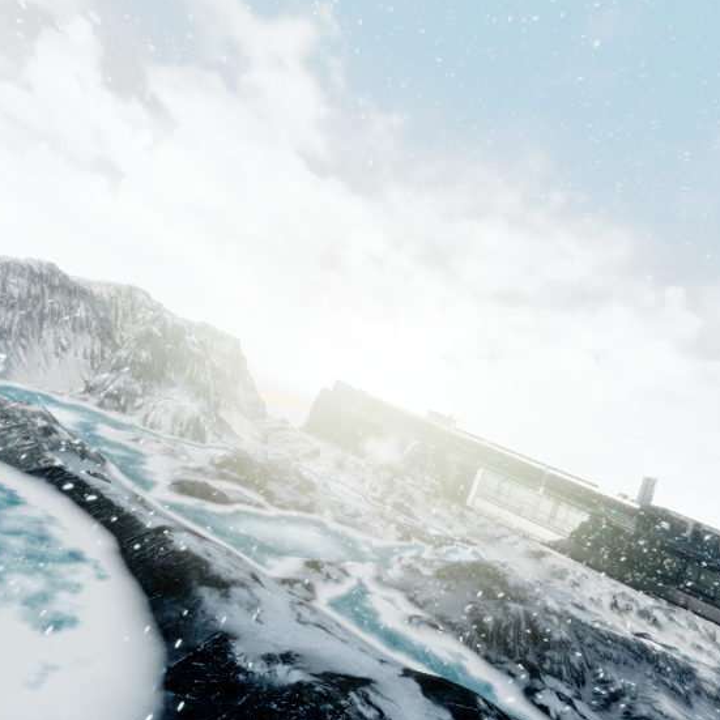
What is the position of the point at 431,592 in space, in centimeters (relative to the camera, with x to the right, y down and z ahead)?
(226, 722, 1300)

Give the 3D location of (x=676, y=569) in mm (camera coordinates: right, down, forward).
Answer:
(18298, 12129, 23436)

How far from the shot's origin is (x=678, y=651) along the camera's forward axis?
1743 cm

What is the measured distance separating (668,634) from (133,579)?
2363 cm

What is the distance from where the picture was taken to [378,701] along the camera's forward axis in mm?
6741

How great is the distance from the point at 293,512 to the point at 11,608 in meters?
9.91

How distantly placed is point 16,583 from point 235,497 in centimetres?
767

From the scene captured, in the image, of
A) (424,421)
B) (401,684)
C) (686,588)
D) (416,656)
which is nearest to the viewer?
(401,684)

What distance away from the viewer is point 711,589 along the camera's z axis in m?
22.6

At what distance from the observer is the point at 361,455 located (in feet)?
105

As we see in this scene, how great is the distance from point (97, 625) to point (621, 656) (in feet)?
42.6

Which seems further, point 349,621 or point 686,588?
point 686,588

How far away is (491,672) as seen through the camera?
10224 millimetres

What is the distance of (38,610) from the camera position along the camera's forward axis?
708 cm

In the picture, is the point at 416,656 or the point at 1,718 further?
the point at 416,656

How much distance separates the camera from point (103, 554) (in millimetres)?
8878

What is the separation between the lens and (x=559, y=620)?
1207 cm

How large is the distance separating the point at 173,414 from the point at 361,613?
13.7 m

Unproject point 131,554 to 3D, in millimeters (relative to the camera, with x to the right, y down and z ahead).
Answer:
(-4671, 4018, 8985)

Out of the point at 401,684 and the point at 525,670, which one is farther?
the point at 525,670

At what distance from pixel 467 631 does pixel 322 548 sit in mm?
5379

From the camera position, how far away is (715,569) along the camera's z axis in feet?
75.5

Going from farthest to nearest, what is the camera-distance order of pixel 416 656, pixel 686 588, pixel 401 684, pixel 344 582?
pixel 686 588 > pixel 344 582 > pixel 416 656 > pixel 401 684
